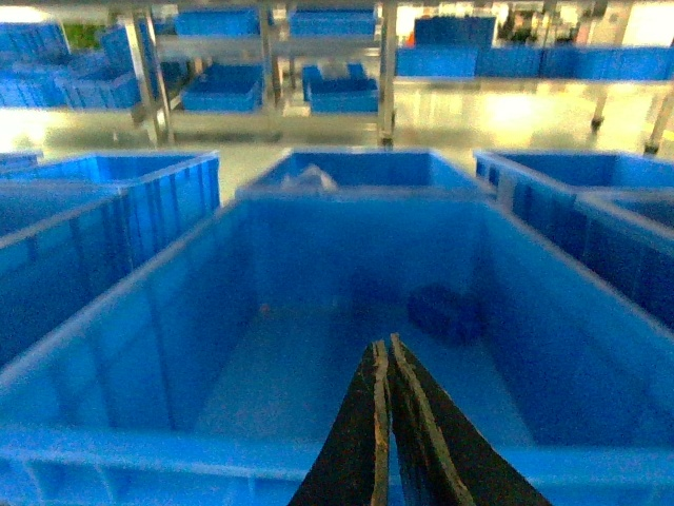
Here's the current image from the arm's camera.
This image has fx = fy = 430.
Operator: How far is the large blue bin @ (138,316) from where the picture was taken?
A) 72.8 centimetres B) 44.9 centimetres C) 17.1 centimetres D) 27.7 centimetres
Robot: D
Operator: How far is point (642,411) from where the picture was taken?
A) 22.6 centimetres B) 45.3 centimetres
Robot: A
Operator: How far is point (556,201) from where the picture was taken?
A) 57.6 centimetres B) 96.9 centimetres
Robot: A
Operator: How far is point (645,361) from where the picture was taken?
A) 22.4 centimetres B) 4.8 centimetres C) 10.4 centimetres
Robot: A
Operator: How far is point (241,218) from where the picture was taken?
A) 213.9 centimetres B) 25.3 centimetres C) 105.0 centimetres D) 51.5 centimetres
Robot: D
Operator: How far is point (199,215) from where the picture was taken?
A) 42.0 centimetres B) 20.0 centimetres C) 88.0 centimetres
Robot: C
